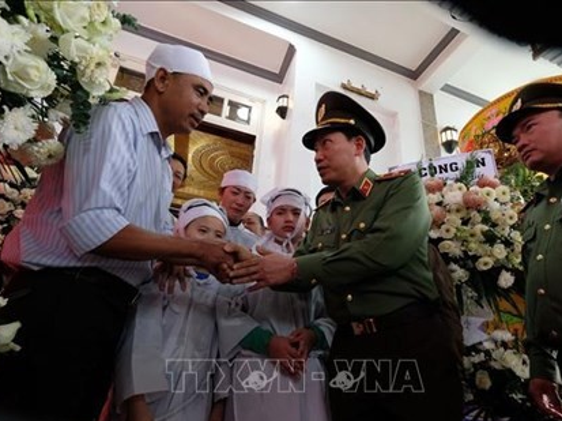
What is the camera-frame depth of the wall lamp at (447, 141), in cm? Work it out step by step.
Edge pixels: (448, 125), (448, 154)
Real size across the view ≈ 39.5 cm
Apparent size = 154 - 125 = 29 px
Focal length ≈ 370 px
Distance from the camera = focal length · real size / apparent size = 370 · 39.5 / 29 = 504.0 cm
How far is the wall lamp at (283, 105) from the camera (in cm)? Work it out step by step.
Edge pixels: (283, 94), (281, 119)
Real size across the view ≈ 31.7 cm
Apparent size = √((283 - 281)² + (119 - 94)²) = 25 px
Distance from the camera = focal length · real size / apparent size = 370 · 31.7 / 25 = 469.2 cm
